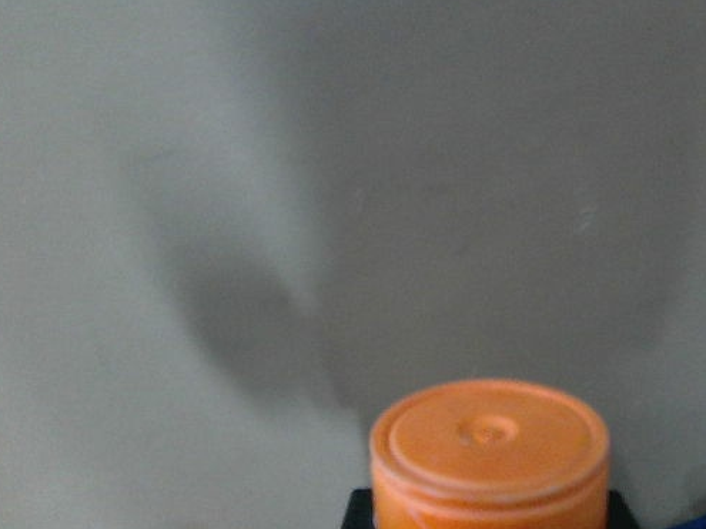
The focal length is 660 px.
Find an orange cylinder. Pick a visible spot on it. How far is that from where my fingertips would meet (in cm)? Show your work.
Where the fingertips would meet: at (491, 520), depth ~ 16.0 cm
Orange cylinder: at (491, 466), depth ~ 13.1 cm
Forward = object depth - fingertip depth = 13.1 - 16.0 = -2.9 cm
Right of the fingertips ~ -0.2 cm
Down from the fingertips ~ -2.1 cm
Distance = sqrt(forward**2 + right**2 + down**2) = sqrt((-2.9)**2 + (-0.2)**2 + (-2.1)**2) = 3.6 cm
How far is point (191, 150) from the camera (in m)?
0.162
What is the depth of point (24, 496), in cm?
18.4
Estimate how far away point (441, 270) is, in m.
0.173
